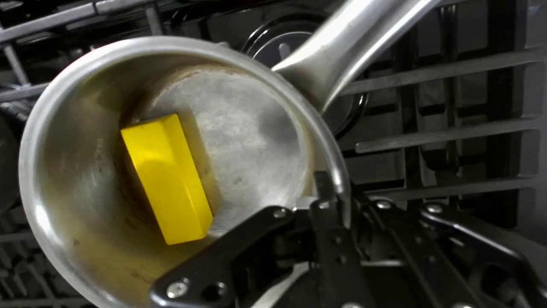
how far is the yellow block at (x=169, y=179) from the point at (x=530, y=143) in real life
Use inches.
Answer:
10.8 in
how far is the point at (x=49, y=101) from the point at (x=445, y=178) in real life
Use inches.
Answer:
12.2 in
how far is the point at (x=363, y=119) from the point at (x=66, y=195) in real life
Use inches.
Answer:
9.4 in
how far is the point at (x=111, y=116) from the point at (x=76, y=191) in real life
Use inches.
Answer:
1.9 in
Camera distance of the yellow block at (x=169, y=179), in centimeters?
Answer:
The depth is 19.9 cm.
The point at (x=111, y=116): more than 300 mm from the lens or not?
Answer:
No
